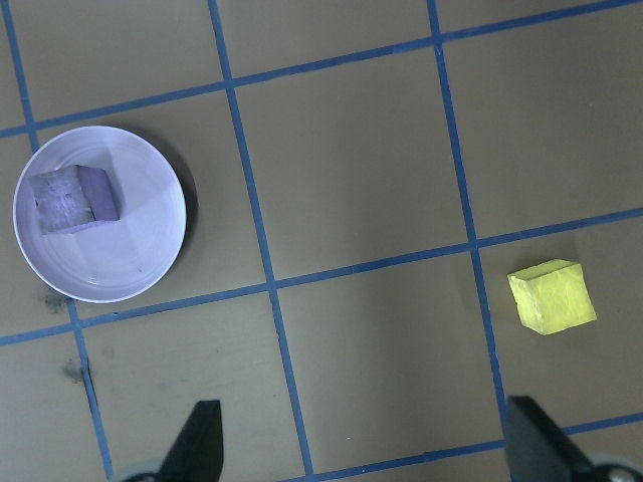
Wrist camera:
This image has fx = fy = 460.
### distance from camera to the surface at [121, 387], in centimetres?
about 55.8 cm

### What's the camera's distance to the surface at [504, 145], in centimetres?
about 53.4 cm

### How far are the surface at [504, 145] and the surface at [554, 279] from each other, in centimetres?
about 16.2 cm

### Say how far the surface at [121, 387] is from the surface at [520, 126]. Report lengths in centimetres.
about 56.3 cm

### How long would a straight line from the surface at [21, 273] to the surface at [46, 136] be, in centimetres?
about 16.7 cm

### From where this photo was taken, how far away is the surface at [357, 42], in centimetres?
about 53.2 cm

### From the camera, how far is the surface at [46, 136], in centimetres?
about 54.6 cm

